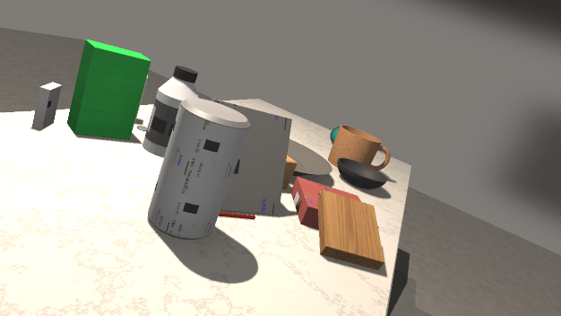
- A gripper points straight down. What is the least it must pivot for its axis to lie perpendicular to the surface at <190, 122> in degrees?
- 90°.
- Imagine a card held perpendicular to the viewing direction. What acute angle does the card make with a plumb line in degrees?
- 16°.
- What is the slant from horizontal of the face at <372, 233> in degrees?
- 22°.
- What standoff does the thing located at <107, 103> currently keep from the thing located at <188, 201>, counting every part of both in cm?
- 18 cm.
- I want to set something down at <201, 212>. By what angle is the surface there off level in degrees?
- 90°.
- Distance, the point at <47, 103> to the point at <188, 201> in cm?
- 25 cm.
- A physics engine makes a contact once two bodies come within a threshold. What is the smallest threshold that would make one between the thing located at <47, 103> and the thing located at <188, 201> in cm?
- 19 cm.
